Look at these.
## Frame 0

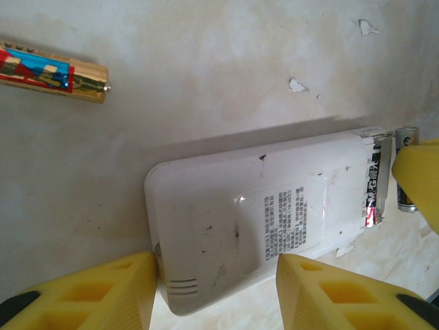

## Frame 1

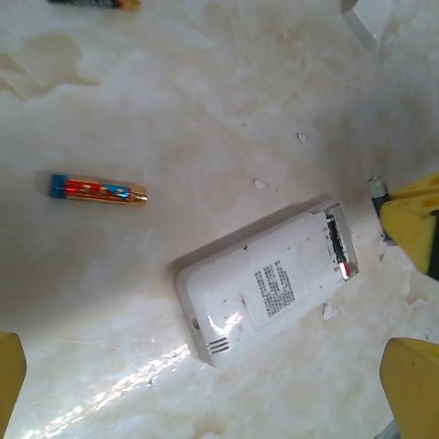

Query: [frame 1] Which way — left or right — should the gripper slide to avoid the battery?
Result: Right
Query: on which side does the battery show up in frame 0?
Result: Left
